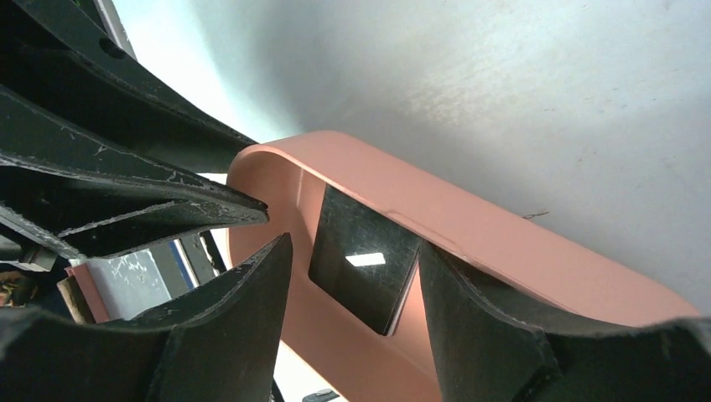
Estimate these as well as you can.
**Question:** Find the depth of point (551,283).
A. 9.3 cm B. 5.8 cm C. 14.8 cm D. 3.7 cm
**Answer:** A

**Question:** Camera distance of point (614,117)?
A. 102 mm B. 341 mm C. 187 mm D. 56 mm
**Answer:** A

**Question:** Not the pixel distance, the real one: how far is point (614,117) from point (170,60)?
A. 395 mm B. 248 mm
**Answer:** B

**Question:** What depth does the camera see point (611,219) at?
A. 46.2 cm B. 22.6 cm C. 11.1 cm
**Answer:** C

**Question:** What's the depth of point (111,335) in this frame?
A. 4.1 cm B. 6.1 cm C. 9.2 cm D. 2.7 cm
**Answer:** A

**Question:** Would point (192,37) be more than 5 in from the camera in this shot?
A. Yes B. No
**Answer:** A

